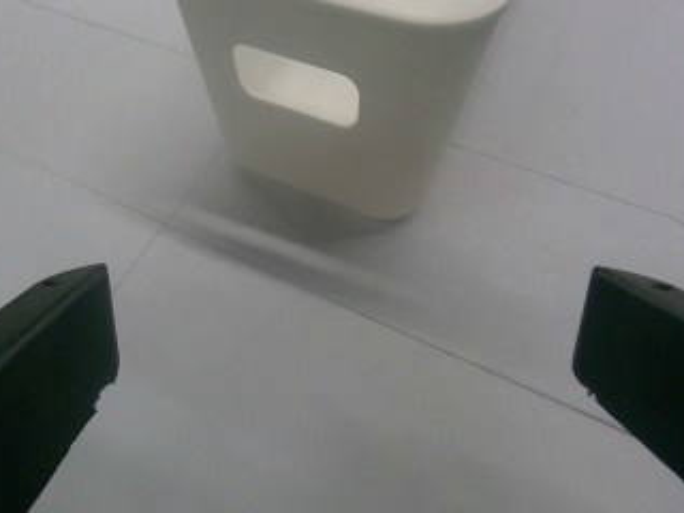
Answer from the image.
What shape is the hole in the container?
A rounded rectangle

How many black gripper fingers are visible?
Two

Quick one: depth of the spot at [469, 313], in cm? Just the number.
17.6

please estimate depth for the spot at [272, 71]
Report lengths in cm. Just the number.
21.6

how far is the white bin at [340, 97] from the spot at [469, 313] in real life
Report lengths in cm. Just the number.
11.8

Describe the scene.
A white plastic container with a cut-out in its side stands on a pale grey surface crossed by thin dark lines. Dark gripper fingers reach in from the left and right edges. The container is cut off by the top of the photo.

